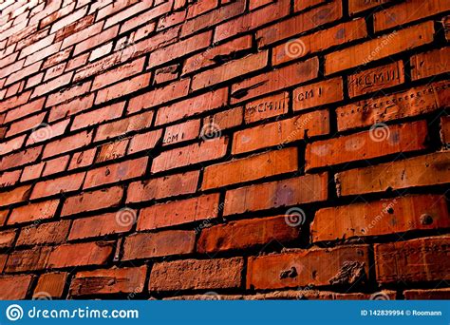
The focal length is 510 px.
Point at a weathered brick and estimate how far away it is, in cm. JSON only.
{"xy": [309, 268], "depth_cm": 86.5}
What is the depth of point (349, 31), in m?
1.04
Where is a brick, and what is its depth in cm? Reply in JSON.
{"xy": [367, 144], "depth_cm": 90.7}
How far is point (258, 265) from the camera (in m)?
0.91
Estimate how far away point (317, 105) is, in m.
0.99
